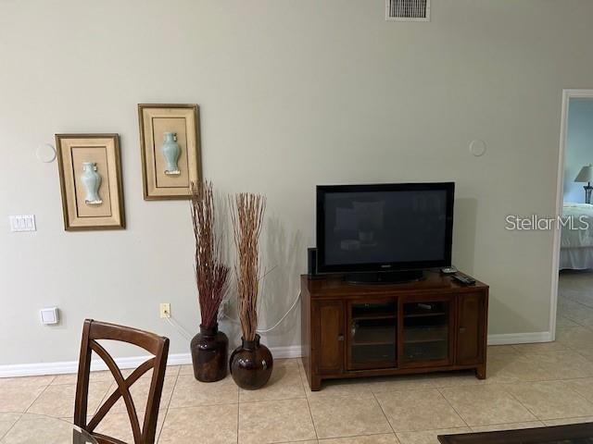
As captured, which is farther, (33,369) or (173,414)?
(33,369)

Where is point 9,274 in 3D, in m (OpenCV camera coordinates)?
(-2.00, 0.36, 2.87)

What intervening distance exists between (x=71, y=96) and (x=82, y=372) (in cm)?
199

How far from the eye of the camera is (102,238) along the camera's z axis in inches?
115

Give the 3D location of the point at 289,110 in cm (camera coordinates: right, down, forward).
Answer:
(-5, -79, 294)

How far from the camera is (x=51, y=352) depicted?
2.96 metres

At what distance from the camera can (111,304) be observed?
2965mm

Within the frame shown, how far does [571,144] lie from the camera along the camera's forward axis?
7105mm

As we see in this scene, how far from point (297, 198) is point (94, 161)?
4.68ft

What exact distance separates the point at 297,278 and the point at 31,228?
1.90 metres

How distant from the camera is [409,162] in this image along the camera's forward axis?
3.07m

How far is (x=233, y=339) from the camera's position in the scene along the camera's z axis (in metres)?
3.12

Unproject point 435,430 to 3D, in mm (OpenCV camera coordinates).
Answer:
(761, 1140, 2252)

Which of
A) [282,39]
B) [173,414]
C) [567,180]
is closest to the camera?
[173,414]

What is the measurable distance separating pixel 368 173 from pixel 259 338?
143 centimetres

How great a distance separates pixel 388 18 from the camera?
2.93m

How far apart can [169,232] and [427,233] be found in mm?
1825

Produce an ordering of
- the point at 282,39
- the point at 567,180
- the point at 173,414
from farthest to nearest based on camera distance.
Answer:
the point at 567,180
the point at 282,39
the point at 173,414

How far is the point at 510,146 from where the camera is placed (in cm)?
317

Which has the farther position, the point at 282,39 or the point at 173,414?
the point at 282,39

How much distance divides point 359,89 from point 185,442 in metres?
2.49

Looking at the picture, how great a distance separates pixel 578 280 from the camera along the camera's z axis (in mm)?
4938
